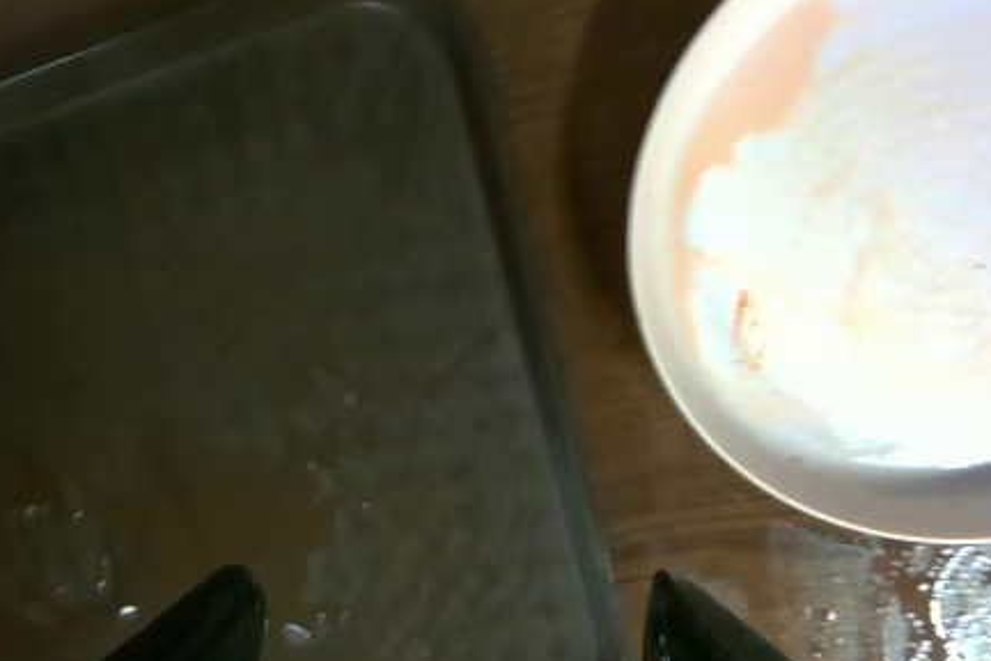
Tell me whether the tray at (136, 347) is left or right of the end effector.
left
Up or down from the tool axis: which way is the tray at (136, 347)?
down
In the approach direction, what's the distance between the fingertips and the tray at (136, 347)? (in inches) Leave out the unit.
7.8
